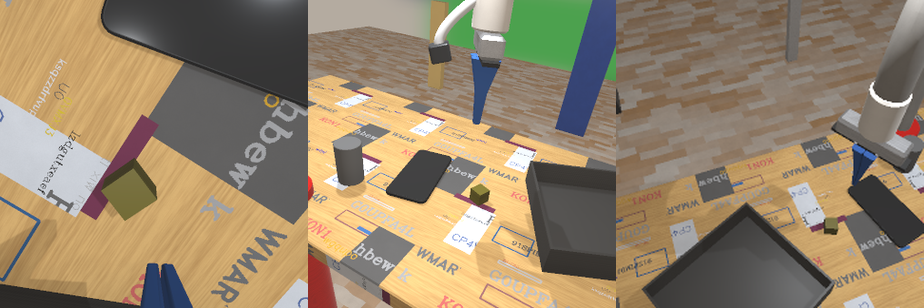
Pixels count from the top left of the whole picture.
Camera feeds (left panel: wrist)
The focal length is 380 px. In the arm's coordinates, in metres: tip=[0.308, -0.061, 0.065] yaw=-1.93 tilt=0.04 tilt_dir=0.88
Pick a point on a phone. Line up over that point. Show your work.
Phone: at (259, 15)
Going straight down, the gripper lands at: (151, 151)
Error right in the image ≈ 0.057 m
Error up in the image ≈ 0.082 m
Image right, in the arm's axes = (cos(yaw), sin(yaw)) = (cos(-1.93), sin(-1.93)) = (-0.352, -0.936)
Image up, in the arm's axes = (-sin(yaw), cos(yaw)) = (0.936, -0.352)
Move = error right · image right + error up · image up = 0.057 · (-0.352, -0.936) + 0.082 · (0.936, -0.352) = (0.057, -0.082) m
New position = tip + move = (0.308, -0.061) + (0.057, -0.082) = (0.365, -0.143) m
Distance to move = √(0.057² + (-0.082)²) = 0.100 m
Lined up before moving (within 0.02 m)? 0.100 ≥ 0.02, so no
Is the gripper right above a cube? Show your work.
Cube: at (129, 189)
Going straight down, the gripper lands at: (151, 151)
Error right in the image ≈ -0.011 m
Error up in the image ≈ -0.018 m
Image right, in the arm's axes = (cos(yaw), sin(yaw)) = (cos(-1.93), sin(-1.93)) = (-0.352, -0.936)
Image up, in the arm's axes = (-sin(yaw), cos(yaw)) = (0.936, -0.352)
Move = error right · image right + error up · image up = -0.011 · (-0.352, -0.936) + (-0.018) · (0.936, -0.352) = (-0.013, 0.017) m
New position = tip + move = (0.308, -0.061) + (-0.013, 0.017) = (0.295, -0.044) m
Distance to move = √((-0.013)² + 0.017²) = 0.021 m
Lined up (within 0.02 m)? 0.021 ≥ 0.02, so no
